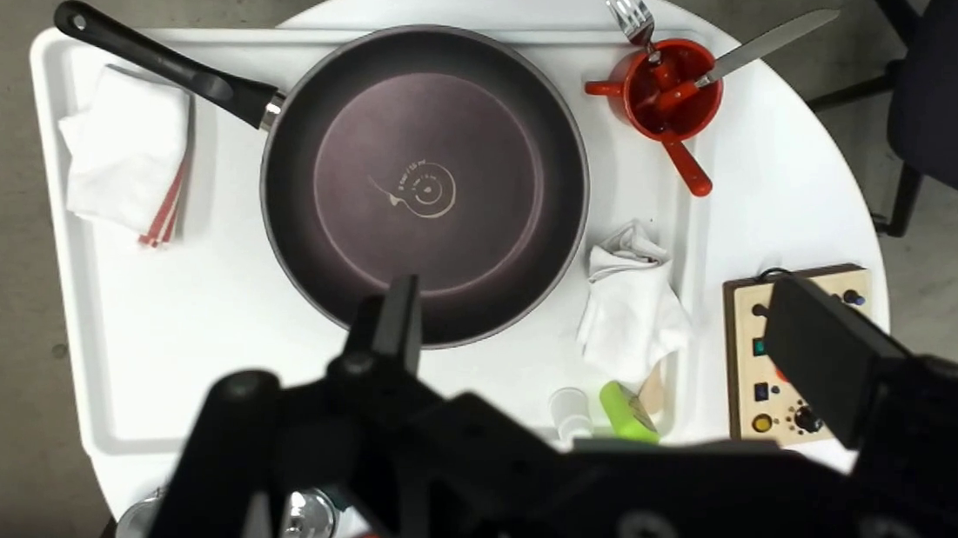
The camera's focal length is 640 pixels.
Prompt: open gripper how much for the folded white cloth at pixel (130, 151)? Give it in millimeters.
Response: about 103 mm

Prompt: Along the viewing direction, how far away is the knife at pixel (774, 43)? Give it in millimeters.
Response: about 536 mm

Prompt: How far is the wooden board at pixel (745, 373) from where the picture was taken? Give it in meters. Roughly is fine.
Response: about 0.69 m

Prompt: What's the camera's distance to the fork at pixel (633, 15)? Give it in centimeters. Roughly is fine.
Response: about 52 cm

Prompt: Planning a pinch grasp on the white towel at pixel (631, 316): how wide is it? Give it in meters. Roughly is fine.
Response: about 0.12 m

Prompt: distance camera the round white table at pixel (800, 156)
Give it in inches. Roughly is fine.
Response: about 27 in

